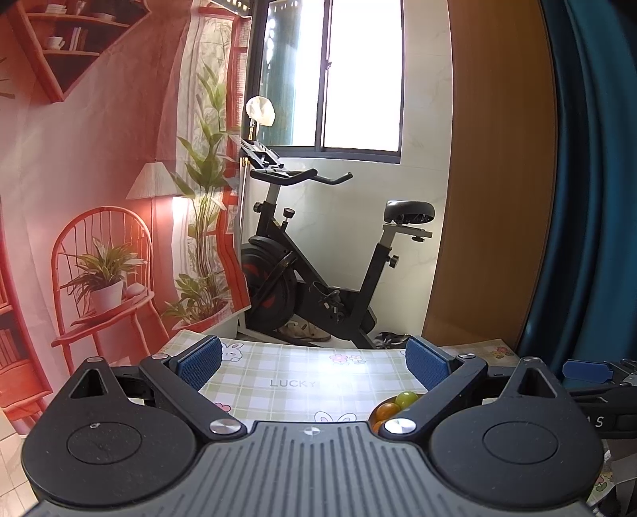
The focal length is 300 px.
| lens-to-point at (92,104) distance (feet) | 1.9 |
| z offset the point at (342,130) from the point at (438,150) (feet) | 1.0 |
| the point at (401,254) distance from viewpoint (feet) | 4.6 |
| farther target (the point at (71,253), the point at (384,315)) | point at (384,315) |
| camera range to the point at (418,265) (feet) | 4.5 |
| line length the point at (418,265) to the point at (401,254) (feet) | 0.3 |
